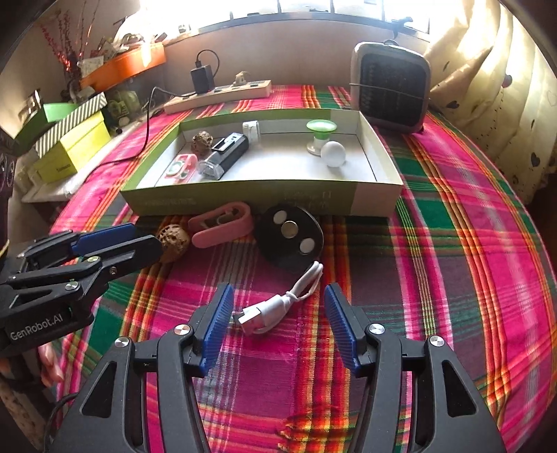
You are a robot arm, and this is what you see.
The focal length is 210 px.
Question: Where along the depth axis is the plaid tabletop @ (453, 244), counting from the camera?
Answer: Depth: 137 mm.

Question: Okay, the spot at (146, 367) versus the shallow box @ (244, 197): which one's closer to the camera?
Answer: I'd say the spot at (146, 367).

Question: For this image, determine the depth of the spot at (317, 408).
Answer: I'd say 85 mm.

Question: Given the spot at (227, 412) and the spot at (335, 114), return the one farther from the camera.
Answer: The farther one is the spot at (335, 114).

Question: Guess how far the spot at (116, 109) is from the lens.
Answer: About 419 mm.

